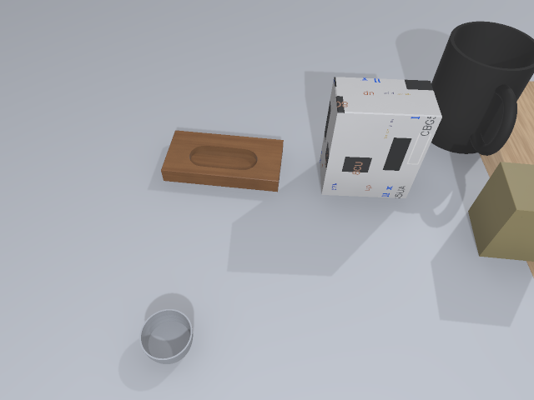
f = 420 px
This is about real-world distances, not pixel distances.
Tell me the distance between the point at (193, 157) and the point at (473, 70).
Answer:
Approx. 25.2 cm
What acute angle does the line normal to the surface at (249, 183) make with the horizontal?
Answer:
Approx. 0°
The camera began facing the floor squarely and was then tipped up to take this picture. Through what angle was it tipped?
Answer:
Approx. 38°
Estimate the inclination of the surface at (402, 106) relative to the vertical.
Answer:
Approx. 90°
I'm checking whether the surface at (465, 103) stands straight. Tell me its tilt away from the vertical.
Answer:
Approx. 0°
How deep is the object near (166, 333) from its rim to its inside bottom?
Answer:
Approx. 1.4 cm
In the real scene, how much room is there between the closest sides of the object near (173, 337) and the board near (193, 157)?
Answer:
Approx. 12.6 cm
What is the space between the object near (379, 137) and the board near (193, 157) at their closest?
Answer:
Approx. 3.6 cm
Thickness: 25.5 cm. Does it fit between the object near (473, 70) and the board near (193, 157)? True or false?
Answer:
False
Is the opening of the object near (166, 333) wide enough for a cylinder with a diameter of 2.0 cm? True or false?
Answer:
True
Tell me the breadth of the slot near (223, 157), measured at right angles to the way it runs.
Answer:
Approx. 2.6 cm
